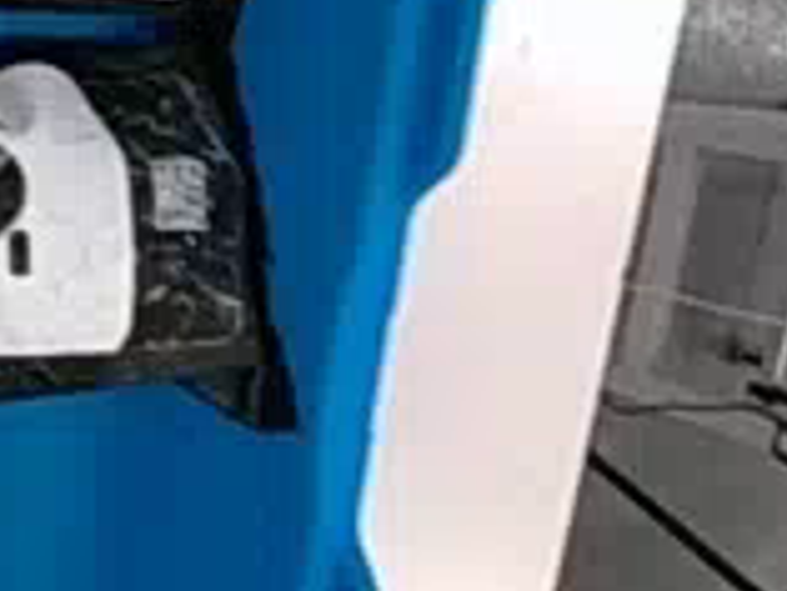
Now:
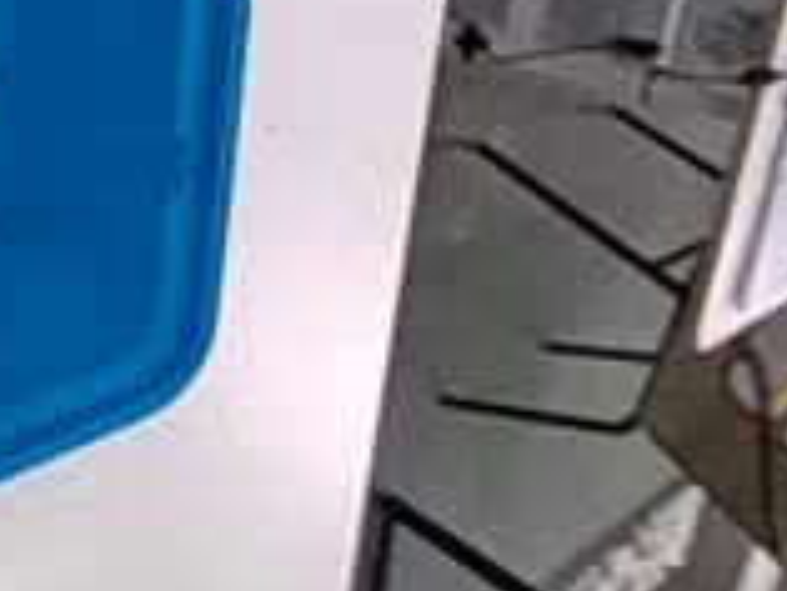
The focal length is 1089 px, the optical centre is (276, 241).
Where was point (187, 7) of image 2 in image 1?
out of view
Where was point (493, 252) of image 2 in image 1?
[589, 553]
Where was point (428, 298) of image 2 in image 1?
out of view
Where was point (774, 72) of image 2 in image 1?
out of view
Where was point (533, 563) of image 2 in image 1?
out of view
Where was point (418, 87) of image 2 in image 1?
[550, 545]
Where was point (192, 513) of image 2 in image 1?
out of view
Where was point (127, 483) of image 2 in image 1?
out of view
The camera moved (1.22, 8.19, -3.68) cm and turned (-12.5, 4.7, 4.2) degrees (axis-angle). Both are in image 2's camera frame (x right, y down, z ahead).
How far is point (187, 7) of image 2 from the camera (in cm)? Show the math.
Match in image 1: out of view, so can't triangulate
Depth by eye ≈ 26.7 cm
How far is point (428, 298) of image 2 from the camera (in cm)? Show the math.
Match in image 1: out of view, so can't triangulate
Depth by eye ≈ 201.6 cm
